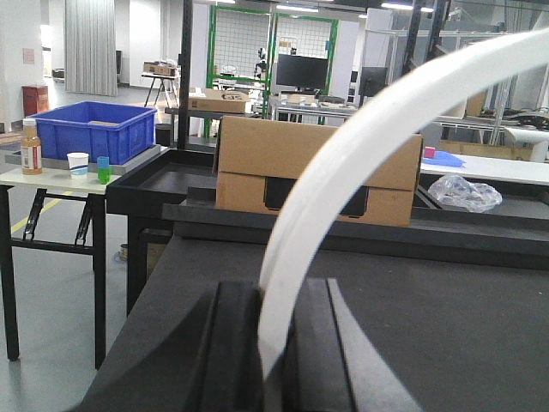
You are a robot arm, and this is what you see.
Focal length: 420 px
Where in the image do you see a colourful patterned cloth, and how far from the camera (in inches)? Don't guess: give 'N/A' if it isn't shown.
N/A
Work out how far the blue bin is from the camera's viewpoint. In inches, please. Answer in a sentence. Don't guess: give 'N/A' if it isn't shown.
I'd say 57.5 in.
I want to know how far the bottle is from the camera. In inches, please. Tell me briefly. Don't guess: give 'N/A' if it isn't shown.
Roughly 54.6 in from the viewpoint.
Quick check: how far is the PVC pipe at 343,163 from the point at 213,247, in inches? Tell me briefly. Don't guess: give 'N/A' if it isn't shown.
About 35.4 in.
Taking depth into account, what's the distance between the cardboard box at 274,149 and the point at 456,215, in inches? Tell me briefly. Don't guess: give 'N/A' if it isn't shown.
Around 24.1 in.
